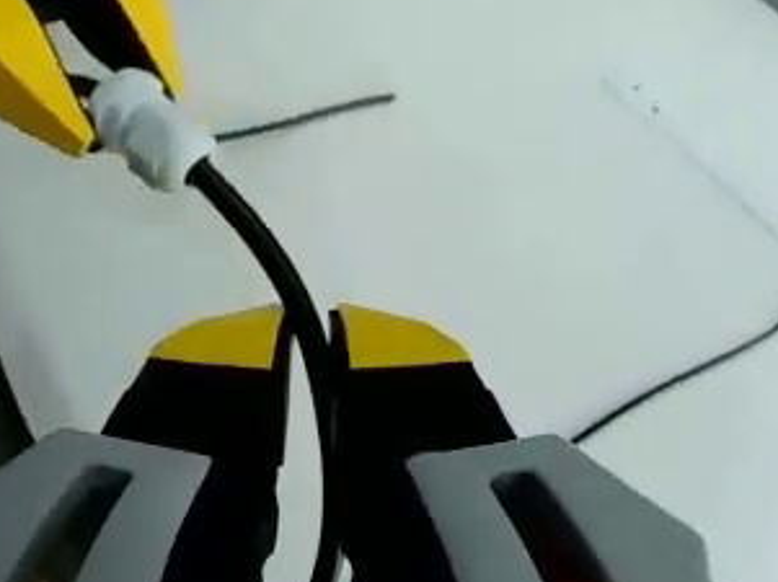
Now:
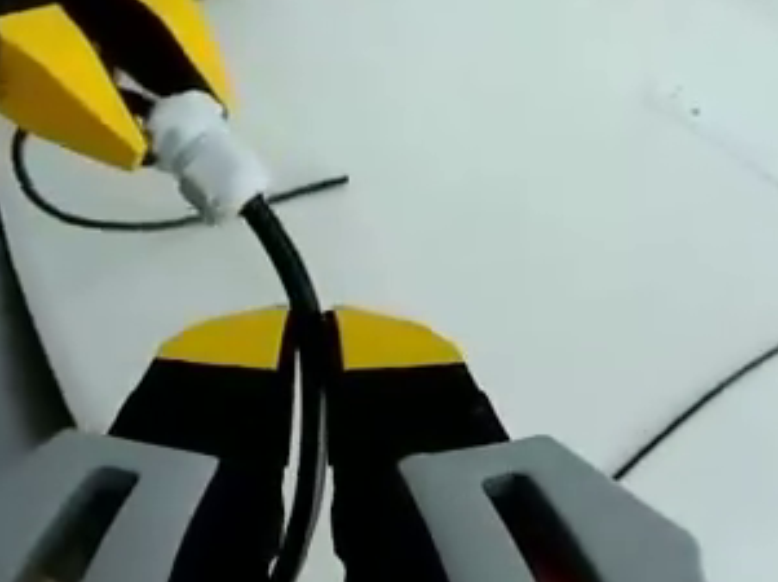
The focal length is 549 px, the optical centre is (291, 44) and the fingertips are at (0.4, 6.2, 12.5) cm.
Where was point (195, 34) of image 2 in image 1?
[147, 9]
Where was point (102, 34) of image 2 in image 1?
[53, 9]
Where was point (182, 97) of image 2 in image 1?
[129, 74]
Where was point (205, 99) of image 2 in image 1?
[151, 79]
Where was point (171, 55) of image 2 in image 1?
[122, 32]
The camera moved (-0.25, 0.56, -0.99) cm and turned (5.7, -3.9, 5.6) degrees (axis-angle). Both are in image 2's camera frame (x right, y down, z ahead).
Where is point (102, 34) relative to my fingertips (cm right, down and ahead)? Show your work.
In image 1: (53, 9)
Lens distortion: too large to triangulate
Estimated depth ≈ 15.3 cm
Right of the camera ≈ -5.5 cm
Down from the camera ≈ -0.3 cm
From the fingertips = (right, down, depth) - fingertips = (-5.5, -0.3, 15.3) - (0.4, 6.2, 12.5) = (-5.9, -6.5, 2.8) cm
Would the fingertips close on that exact spot? no
